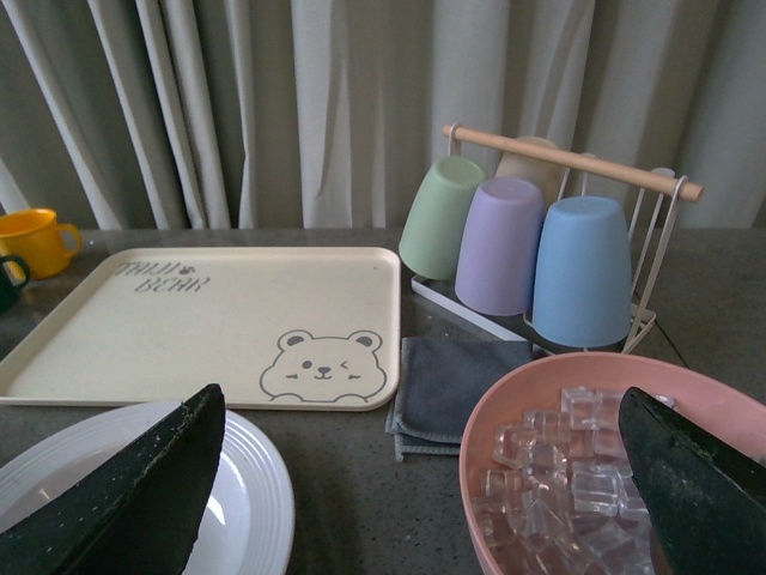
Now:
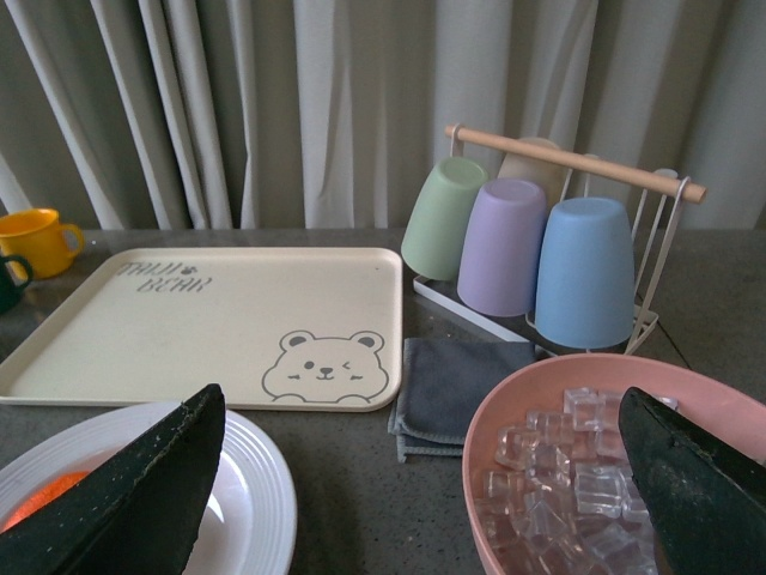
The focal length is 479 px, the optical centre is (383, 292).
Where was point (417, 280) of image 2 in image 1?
[414, 280]
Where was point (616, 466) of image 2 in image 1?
[614, 464]
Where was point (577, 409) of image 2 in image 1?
[574, 407]
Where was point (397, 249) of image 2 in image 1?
[395, 249]
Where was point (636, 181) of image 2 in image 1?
[632, 180]
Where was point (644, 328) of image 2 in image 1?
[642, 327]
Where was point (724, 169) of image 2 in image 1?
[722, 168]
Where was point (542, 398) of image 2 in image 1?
[539, 396]
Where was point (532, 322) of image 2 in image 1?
[529, 321]
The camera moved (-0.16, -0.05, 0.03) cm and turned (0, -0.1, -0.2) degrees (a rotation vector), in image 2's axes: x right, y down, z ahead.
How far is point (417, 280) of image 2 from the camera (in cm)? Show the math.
Same point in image 1: (414, 280)
Lens distortion: small
With the camera's turn undone = (414, 280) rotated by (0, 0.1, 0.2) degrees = (415, 280)
Disparity in x = 415 - 417 = -2 px, too small to triangulate
Depth ≈ 54.5 cm
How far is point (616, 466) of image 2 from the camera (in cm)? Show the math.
Same point in image 1: (614, 464)
Lens distortion: small
With the camera's turn undone = (614, 464) rotated by (0, 0.1, 0.2) degrees = (614, 465)
Disparity in x = 614 - 616 = -2 px, too small to triangulate
Depth ≈ 28.5 cm
